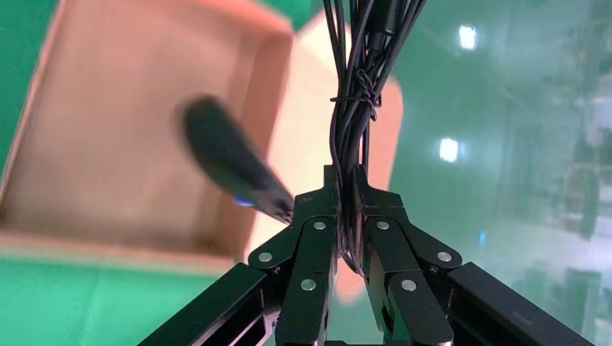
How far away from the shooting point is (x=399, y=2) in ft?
0.425

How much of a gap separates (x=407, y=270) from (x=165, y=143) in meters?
0.272

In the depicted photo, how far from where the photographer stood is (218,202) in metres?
0.349

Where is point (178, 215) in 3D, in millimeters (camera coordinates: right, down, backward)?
(-110, 37, -327)

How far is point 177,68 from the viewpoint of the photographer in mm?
321

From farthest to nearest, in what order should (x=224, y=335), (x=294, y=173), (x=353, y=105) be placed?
(x=294, y=173) → (x=353, y=105) → (x=224, y=335)

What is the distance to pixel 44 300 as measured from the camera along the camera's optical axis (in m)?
0.272

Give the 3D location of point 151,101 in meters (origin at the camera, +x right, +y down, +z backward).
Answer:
(-0.125, -0.058, -0.310)

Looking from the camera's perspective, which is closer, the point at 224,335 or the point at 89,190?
the point at 224,335

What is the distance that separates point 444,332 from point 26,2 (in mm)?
322

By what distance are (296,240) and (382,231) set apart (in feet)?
0.085

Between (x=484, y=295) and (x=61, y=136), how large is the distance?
293 millimetres

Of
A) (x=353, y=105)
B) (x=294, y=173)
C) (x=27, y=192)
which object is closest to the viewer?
(x=353, y=105)

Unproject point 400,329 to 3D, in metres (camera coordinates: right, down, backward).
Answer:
(0.020, 0.033, -0.078)

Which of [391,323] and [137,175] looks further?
[137,175]

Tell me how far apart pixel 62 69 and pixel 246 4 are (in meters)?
0.150

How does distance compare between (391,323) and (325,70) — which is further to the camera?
(325,70)

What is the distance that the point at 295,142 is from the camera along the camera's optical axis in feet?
1.203

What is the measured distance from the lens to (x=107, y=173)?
0.959ft

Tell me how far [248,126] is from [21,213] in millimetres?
186

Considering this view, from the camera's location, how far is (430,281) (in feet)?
0.323

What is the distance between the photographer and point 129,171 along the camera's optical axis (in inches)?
11.88

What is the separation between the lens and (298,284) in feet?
0.292
